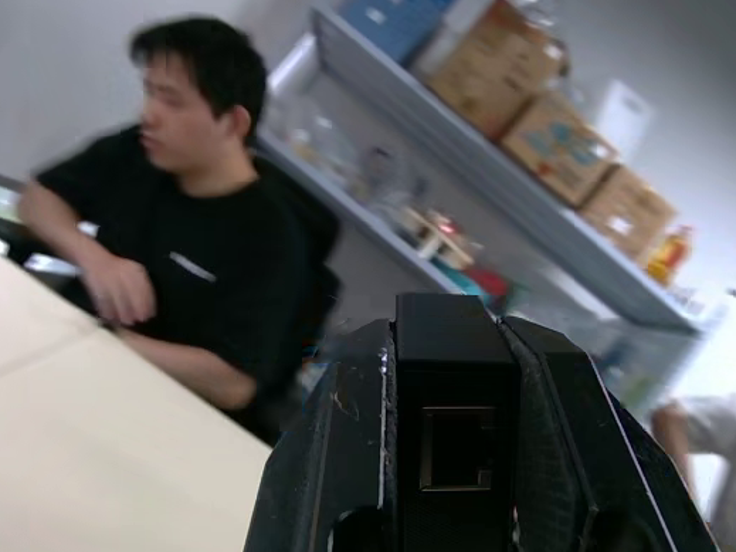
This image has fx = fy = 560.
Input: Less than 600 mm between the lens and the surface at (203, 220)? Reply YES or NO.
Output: NO.
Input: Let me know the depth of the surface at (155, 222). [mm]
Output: 974
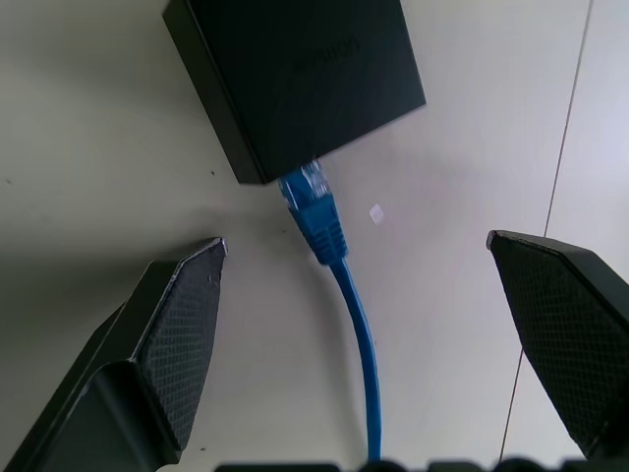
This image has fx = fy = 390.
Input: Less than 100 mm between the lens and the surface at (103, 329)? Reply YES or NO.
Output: YES.
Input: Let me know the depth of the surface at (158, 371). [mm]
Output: 63
